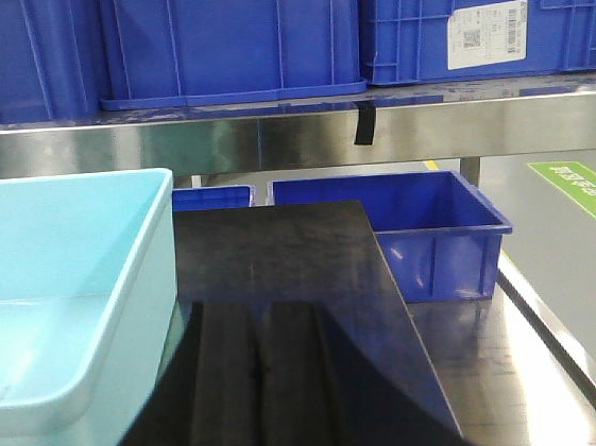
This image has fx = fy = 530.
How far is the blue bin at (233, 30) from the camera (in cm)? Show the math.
Real span ~ 32.7 cm
Edges: (105, 40), (356, 21)
Span in the image = sqrt((356 - 105)**2 + (40 - 21)**2) = 252 px
Distance = focal length * real span / span in the image = 530 * 32.7 / 252 = 68.8 cm
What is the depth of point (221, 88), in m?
0.70
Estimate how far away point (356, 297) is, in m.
0.40
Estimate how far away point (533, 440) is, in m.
0.78
